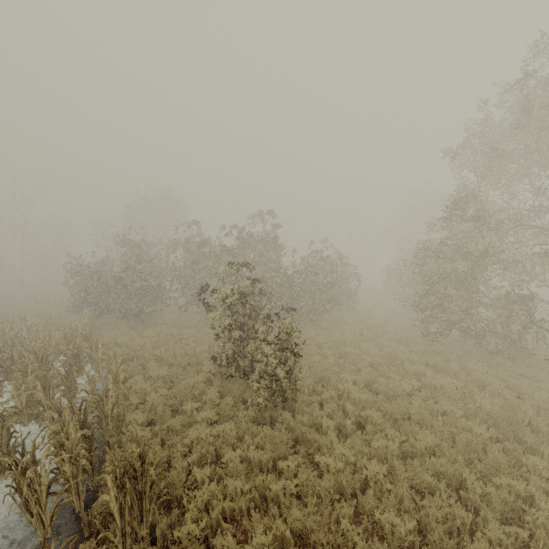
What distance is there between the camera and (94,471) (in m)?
6.11

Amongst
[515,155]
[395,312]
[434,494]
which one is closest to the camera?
[434,494]

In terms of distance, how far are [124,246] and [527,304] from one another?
23.7 meters

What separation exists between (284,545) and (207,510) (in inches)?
64.4

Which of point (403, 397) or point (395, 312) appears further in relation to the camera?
point (395, 312)

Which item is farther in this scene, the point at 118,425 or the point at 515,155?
the point at 515,155

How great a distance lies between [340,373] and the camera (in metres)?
11.0

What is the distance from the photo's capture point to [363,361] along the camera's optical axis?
11305 millimetres

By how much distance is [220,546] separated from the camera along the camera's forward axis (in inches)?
174

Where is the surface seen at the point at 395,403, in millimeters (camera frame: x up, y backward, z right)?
(-3961, -8422, 3724)

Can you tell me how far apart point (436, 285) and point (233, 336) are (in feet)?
33.5

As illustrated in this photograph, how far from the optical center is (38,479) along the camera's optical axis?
189 inches

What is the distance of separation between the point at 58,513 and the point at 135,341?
29.9 ft

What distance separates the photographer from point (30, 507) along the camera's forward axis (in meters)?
4.81

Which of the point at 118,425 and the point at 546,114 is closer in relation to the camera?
the point at 118,425

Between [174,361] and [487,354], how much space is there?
46.3 feet

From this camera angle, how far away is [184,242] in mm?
19766

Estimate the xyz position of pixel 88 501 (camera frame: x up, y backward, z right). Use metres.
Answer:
(-4.65, -5.62, -3.81)

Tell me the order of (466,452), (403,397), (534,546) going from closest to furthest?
(534,546) → (466,452) → (403,397)

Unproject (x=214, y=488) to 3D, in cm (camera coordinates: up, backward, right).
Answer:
(-425, -545, -118)

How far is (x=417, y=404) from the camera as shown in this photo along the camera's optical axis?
839 cm
